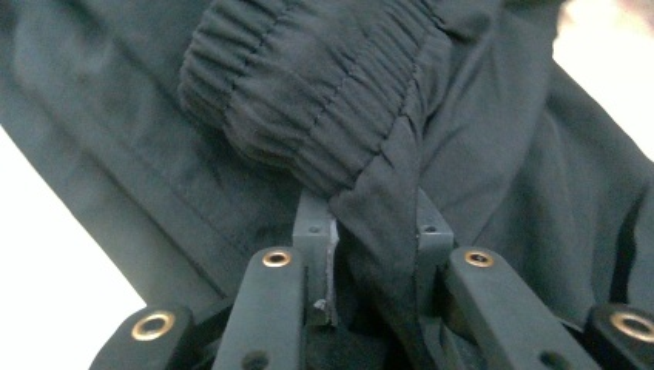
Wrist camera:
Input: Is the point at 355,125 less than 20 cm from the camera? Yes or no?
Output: yes
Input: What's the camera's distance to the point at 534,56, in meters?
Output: 0.18 m
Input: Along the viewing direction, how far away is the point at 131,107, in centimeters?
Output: 12 cm
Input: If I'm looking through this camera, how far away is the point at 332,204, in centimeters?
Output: 8 cm
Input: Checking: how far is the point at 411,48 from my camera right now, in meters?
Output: 0.10 m
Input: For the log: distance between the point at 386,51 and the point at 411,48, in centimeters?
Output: 1 cm
